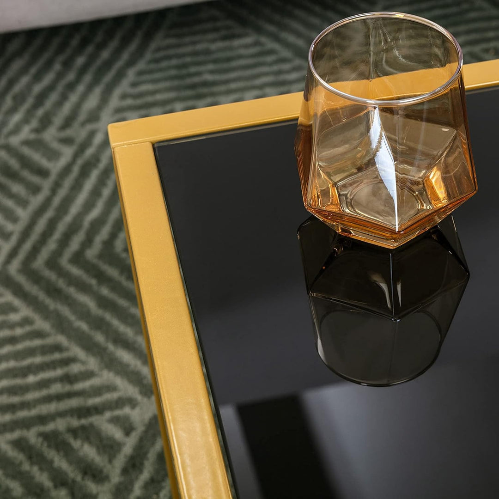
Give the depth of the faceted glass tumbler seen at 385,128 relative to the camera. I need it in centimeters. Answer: 45.9
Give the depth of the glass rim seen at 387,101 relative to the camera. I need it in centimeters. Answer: 43.0
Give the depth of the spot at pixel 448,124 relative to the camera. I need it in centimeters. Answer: 46.7
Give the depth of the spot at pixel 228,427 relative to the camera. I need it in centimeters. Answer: 45.3
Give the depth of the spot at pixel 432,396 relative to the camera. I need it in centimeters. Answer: 45.3
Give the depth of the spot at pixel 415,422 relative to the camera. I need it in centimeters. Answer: 44.4
